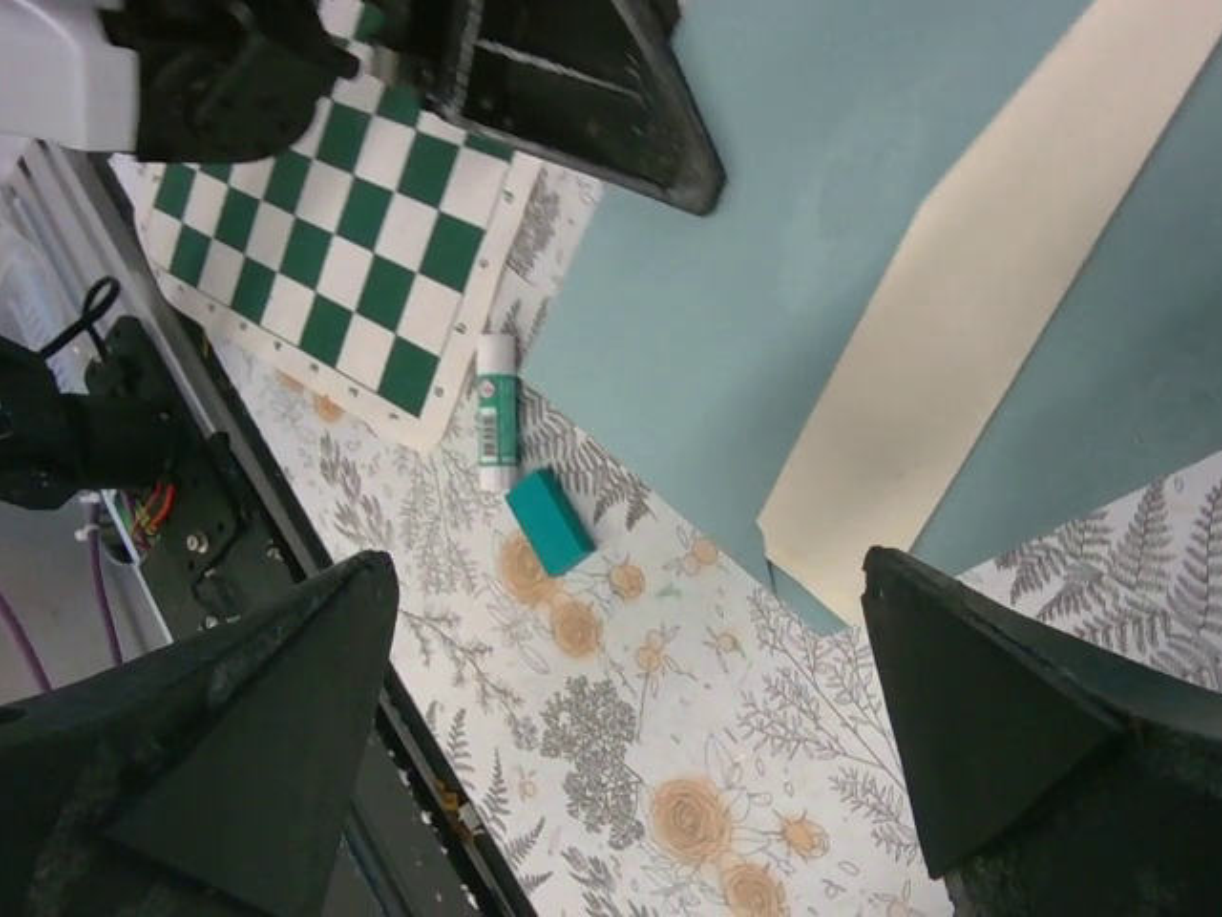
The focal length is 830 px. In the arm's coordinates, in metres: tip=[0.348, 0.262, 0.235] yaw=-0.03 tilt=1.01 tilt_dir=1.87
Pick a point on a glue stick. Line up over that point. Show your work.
Glue stick: pixel (497, 344)
Spot straight below the gripper: (785, 548)
Gap right in the image: about -0.189 m
Gap up in the image: about 0.096 m
Image right, in the arm's axes = (cos(yaw), sin(yaw)) = (cos(-0.03), sin(-0.03)) = (1.000, -0.030)
Image up, in the arm's axes = (-sin(yaw), cos(yaw)) = (0.030, 1.000)
Move = gap right * image right + gap up * image up = -0.189 * (1.000, -0.030) + 0.096 * (0.030, 1.000) = (-0.186, 0.102) m
Target = tip + move = (0.348, 0.262) + (-0.186, 0.102) = (0.162, 0.364) m
Length of the move = sqrt((-0.186)^2 + 0.102^2) = 0.212 m
Already lined up (within 0.02 m)? 0.212 >= 0.02, so no
